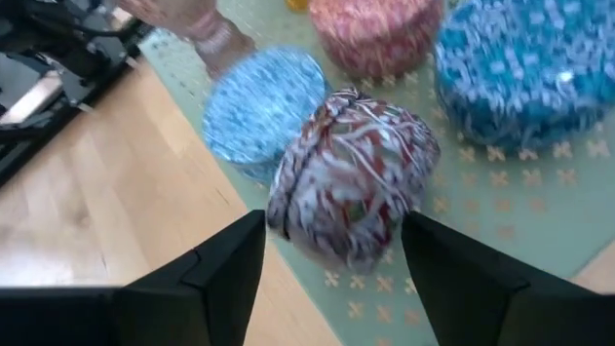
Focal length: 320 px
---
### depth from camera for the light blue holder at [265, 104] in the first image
~5.4 inches

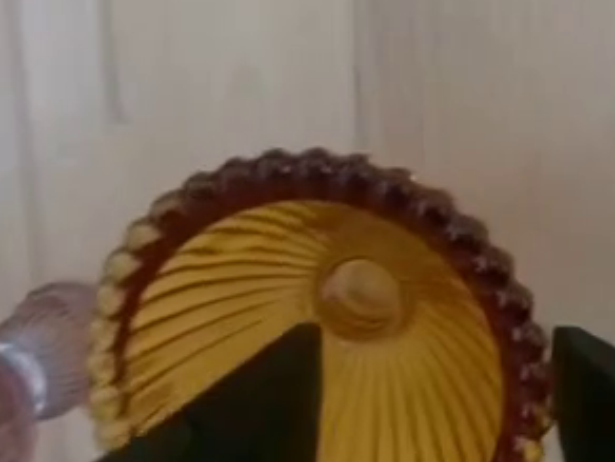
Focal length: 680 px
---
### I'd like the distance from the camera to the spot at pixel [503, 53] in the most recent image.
~6.5 inches

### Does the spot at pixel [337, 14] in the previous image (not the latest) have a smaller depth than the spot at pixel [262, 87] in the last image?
yes

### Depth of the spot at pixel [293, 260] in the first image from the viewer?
~5.8 inches

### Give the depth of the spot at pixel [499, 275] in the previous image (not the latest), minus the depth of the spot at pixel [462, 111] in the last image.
-4.2 inches

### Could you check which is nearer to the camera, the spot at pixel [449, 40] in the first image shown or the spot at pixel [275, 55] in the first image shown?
the spot at pixel [449, 40] in the first image shown

